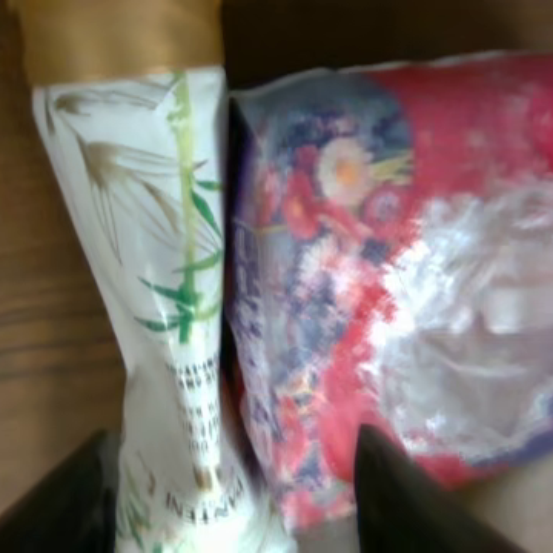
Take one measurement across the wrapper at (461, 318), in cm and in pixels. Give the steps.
Physical size ≈ 12.5 cm
Opposite edges: (461, 59), (461, 481)
Size in the image = 481 − 59 = 422 px
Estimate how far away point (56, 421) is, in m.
0.187
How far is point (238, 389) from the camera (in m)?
0.137
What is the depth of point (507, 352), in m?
0.141
